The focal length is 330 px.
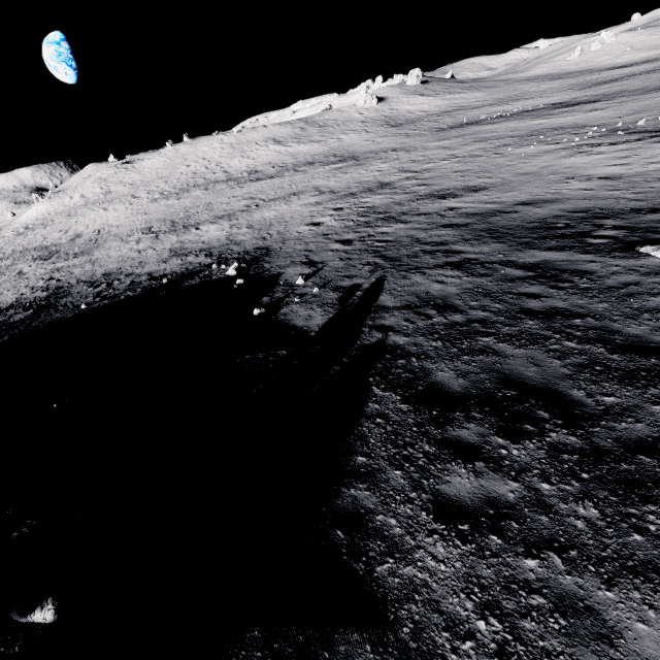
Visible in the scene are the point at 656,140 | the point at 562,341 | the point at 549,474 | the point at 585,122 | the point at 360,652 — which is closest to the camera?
the point at 360,652

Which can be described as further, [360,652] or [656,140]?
[656,140]

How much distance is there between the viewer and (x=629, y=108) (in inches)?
1161

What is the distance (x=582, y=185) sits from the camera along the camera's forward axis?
1648 centimetres

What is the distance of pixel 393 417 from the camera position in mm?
5777

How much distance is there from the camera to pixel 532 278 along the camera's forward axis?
961 cm

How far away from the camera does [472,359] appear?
270 inches

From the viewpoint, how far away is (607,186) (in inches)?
615

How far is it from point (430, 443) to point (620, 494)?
228cm

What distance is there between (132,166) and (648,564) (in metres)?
79.4

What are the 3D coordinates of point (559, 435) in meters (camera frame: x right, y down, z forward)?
(3.41, 1.57, 4.90)

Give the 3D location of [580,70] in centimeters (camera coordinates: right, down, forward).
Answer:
(5655, -5865, 7462)

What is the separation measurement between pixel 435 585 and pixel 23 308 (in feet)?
82.2

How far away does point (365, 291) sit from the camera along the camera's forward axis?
10.8 metres

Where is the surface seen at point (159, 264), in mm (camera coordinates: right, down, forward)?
(-10998, -4220, 21266)

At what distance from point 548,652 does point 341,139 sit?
194 ft

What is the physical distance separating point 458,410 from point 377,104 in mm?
77345

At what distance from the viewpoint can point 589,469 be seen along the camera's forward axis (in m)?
4.37

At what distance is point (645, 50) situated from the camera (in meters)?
73.2

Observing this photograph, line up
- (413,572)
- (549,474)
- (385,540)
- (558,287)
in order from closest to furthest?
1. (413,572)
2. (385,540)
3. (549,474)
4. (558,287)

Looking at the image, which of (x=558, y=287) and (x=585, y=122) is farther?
(x=585, y=122)

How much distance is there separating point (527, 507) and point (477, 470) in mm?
695

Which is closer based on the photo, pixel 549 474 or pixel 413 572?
pixel 413 572
